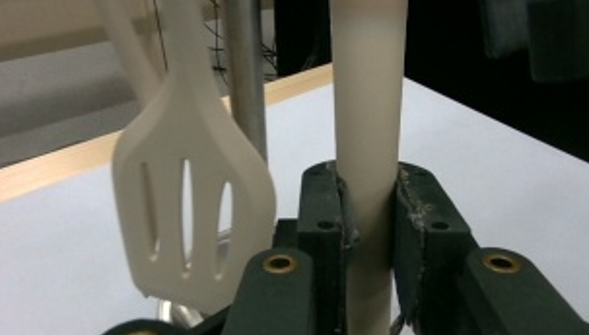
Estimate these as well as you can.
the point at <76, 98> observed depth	189.2 cm
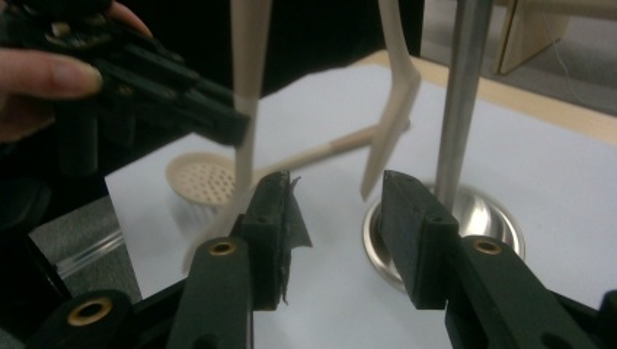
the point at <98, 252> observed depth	111.6 cm
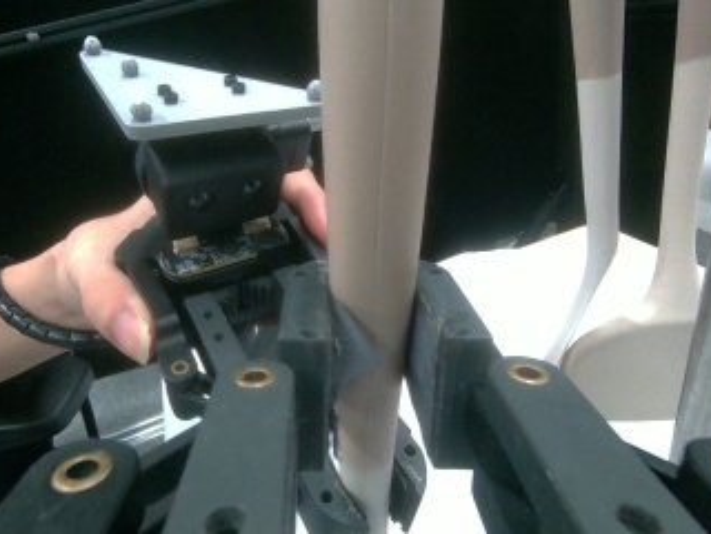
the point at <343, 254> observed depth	8.0 cm
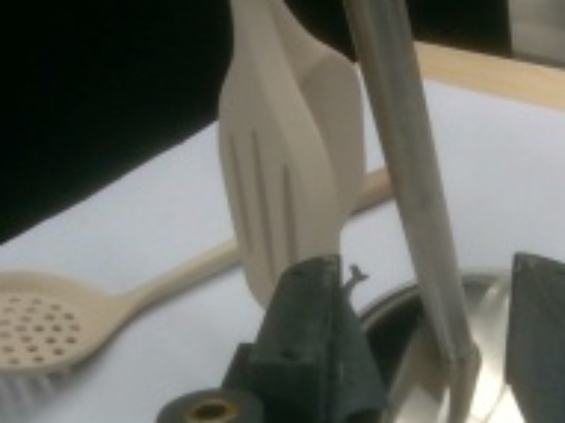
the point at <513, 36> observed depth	206.3 cm
